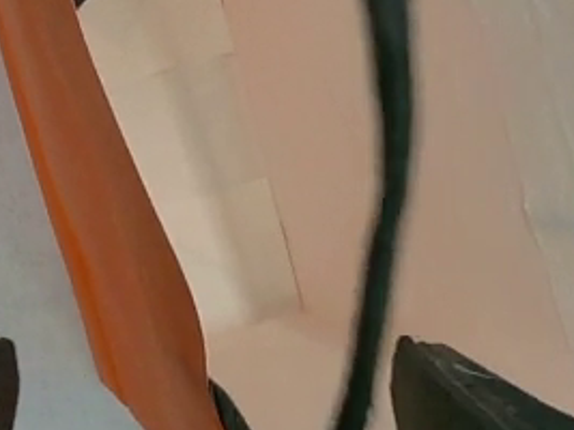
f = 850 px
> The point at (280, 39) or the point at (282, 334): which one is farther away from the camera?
the point at (282, 334)
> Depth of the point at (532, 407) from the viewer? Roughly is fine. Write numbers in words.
eleven centimetres
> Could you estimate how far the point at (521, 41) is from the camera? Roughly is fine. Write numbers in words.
twenty-one centimetres
